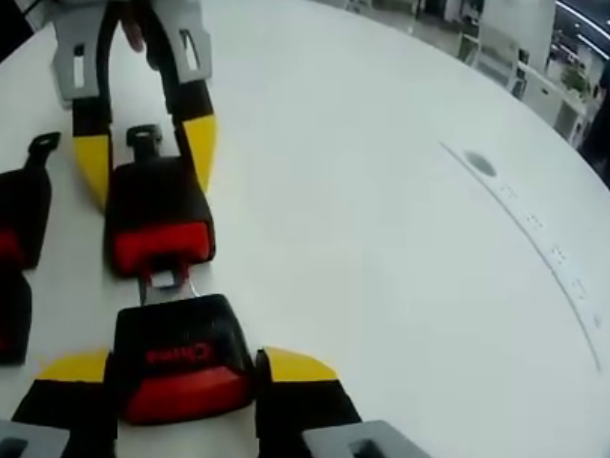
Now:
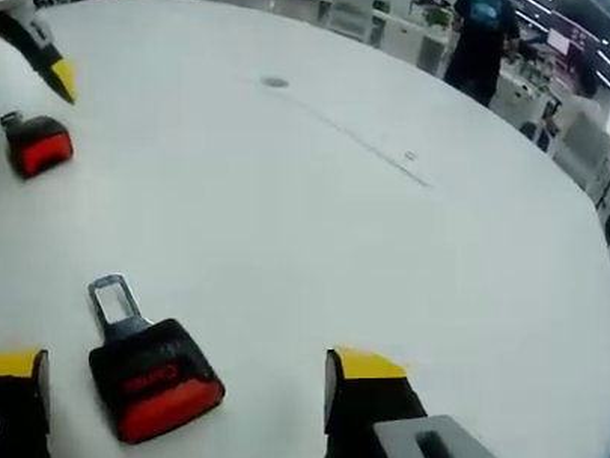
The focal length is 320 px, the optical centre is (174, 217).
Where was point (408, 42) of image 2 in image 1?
[549, 104]
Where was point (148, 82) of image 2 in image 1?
[330, 117]
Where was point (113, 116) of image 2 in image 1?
[289, 171]
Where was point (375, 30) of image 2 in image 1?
[518, 84]
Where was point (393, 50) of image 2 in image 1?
[532, 110]
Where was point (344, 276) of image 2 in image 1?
out of view
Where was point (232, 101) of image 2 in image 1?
[441, 183]
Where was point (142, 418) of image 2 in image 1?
moved
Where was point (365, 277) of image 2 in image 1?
out of view
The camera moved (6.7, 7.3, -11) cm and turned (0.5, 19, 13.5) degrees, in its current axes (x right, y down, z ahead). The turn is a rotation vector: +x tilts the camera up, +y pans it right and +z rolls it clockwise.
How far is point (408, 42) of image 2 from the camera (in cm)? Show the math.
Same point in image 1: (549, 104)
Lens distortion: too large to triangulate
Depth ~ 164.8 cm
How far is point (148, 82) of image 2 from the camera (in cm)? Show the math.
Same point in image 1: (330, 117)
Lens distortion: too large to triangulate
Depth ~ 42.5 cm
